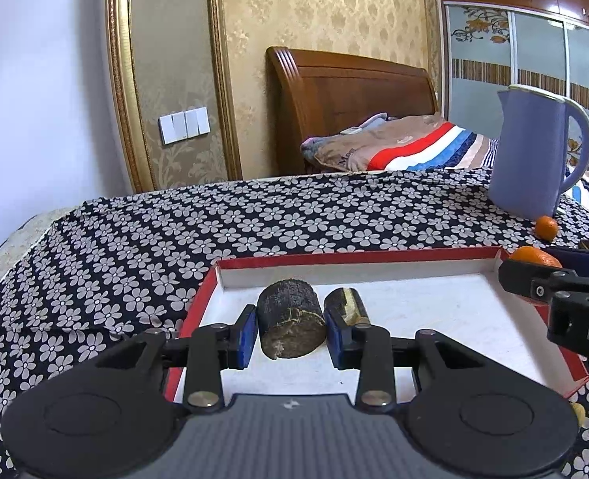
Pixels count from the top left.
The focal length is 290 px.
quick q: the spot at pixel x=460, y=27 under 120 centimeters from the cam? no
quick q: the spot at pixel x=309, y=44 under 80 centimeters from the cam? no
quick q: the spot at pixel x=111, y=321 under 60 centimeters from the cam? yes
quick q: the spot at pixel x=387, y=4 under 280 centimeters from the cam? yes
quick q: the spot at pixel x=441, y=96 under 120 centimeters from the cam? no
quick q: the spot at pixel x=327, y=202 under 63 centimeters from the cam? yes
